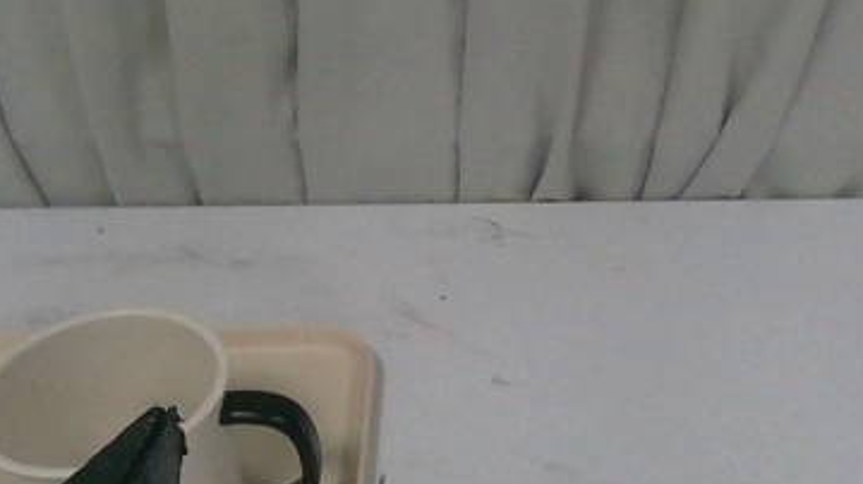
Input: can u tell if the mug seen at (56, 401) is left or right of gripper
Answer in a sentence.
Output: To bring the tool in line with the mug seen at (56, 401), nudge it left.
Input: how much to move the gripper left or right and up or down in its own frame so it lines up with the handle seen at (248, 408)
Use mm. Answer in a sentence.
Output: To line the gripper up with the handle seen at (248, 408) in its own frame, it should move 87 millimetres left and 179 millimetres down.
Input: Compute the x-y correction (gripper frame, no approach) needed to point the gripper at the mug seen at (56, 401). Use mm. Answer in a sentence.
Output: In the end effector's frame, pointing the fingers straight at the mug seen at (56, 401) calls for a shift of 172 millimetres left and 197 millimetres down.
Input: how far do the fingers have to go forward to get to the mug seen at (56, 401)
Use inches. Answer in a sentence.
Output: Counting only the direction the gripper points, the mug seen at (56, 401) is ahead of the jaw tips by 8.6 inches.
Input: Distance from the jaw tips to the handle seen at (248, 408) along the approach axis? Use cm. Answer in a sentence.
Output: Ignoring sideways offset, the handle seen at (248, 408) is ahead of the fingertips along the gripper's pointing direction by 19.6 centimetres.
